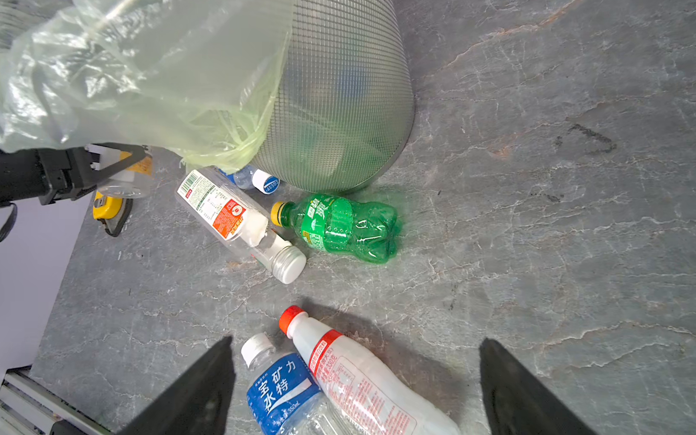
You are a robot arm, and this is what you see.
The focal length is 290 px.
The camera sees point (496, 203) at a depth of thirty centimetres.
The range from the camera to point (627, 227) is twenty-five centimetres.
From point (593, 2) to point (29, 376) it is one hundred four centimetres.
